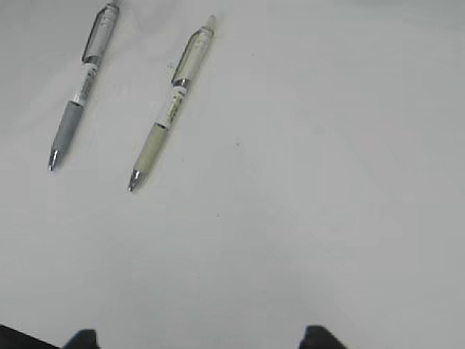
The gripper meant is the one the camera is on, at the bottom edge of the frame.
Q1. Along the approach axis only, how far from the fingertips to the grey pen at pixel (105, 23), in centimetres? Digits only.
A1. 34.1

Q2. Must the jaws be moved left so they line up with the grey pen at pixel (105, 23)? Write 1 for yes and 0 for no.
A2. 1

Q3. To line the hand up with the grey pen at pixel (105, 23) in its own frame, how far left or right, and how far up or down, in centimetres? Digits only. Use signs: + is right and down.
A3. (-6.5, -5.4)

